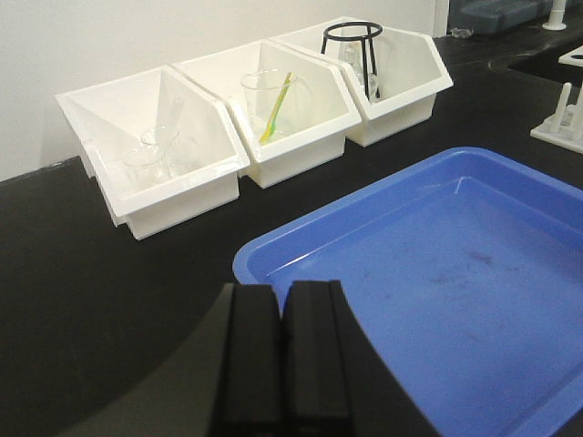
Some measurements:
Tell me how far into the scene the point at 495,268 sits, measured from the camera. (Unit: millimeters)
419 mm
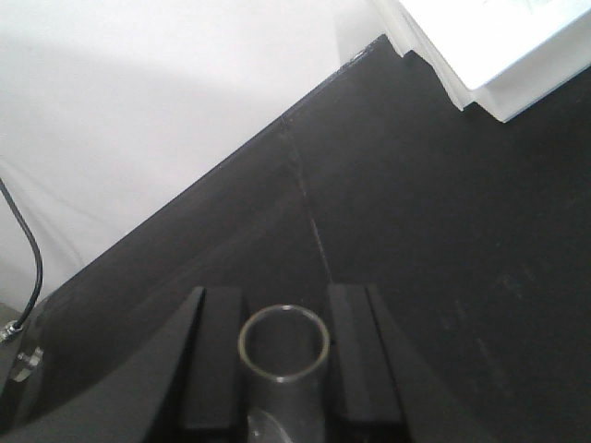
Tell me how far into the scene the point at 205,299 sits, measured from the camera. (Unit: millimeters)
111 mm
